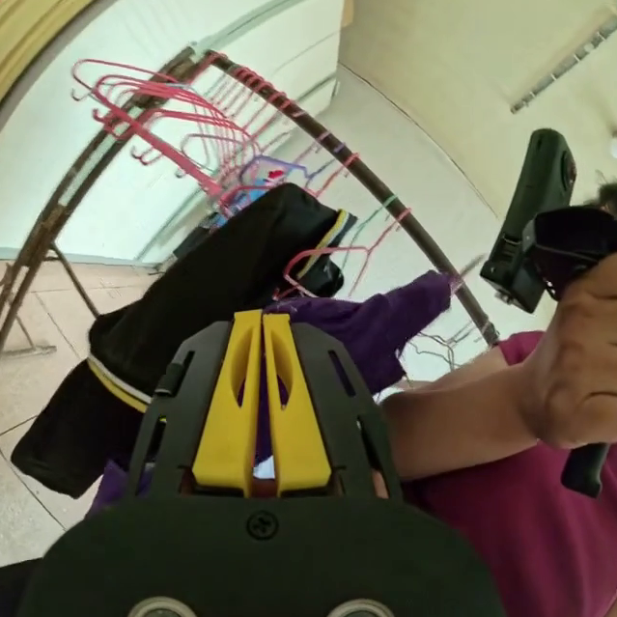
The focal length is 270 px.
| the point at (243, 522) depth | 44 millimeters. |
| the point at (333, 466) depth value | 64 millimeters. |
| depth reading for the point at (228, 528) | 42 millimeters. |
| the point at (211, 543) depth estimate | 39 millimeters. |
| depth to the point at (189, 441) | 63 millimeters. |
| the point at (227, 462) distance from lens | 61 millimeters. |
| the point at (227, 462)–the point at (211, 543) distance | 24 millimeters. |
